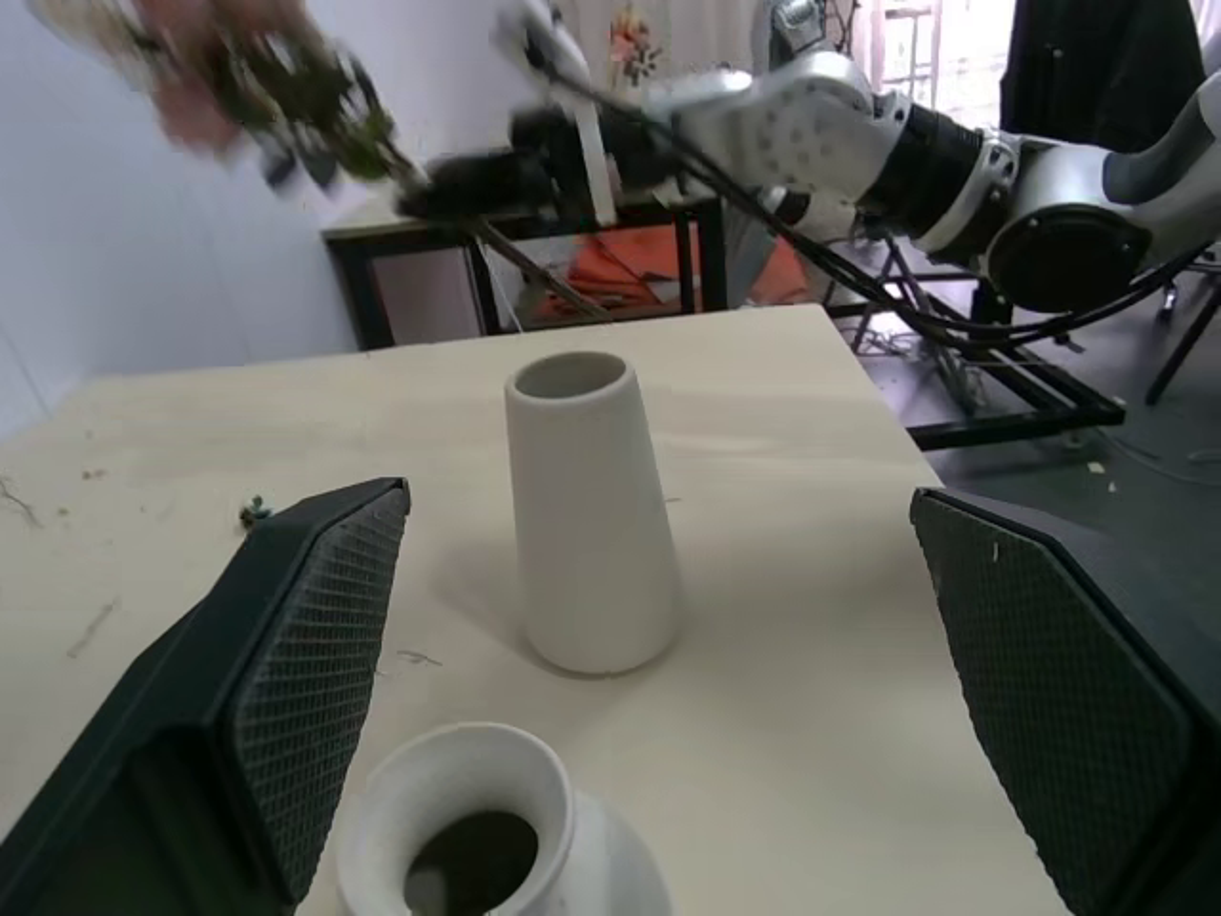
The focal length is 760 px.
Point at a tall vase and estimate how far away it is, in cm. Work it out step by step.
Position in the image: (596, 544)
Edges: (580, 354), (607, 672)
Apparent span = sqrt((607 - 580)^2 + (672 - 354)^2) = 319 px
Actual span: about 15.0 cm
Depth = focal length * actual span / apparent span = 760 * 15.0 / 319 = 35.7 cm
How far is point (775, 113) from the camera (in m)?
0.353
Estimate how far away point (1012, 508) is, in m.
0.088
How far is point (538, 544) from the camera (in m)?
0.342
